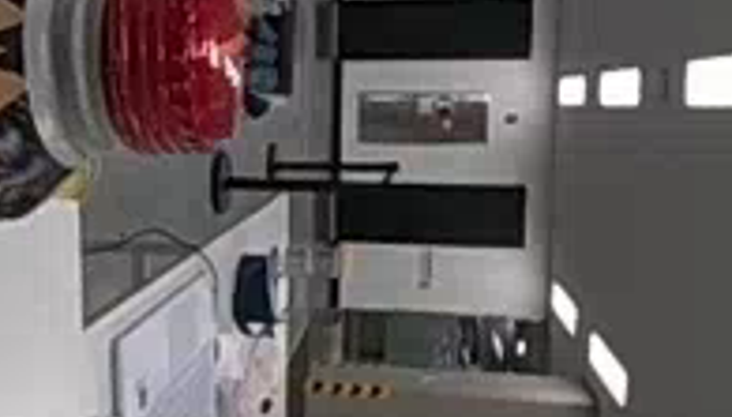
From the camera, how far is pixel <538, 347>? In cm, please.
The depth of pixel <538, 347> is 1042.9cm.
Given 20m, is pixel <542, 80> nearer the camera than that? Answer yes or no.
Yes
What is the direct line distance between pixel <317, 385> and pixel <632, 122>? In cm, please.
The actual distance between pixel <317, 385> and pixel <632, 122> is close to 373.0cm.
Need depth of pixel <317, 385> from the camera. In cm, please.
Seen from the camera, pixel <317, 385> lies at a depth of 804.9cm.
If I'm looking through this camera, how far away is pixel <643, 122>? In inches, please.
The depth of pixel <643, 122> is 258.1in.
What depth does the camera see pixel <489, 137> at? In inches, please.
The depth of pixel <489, 137> is 400.9in.
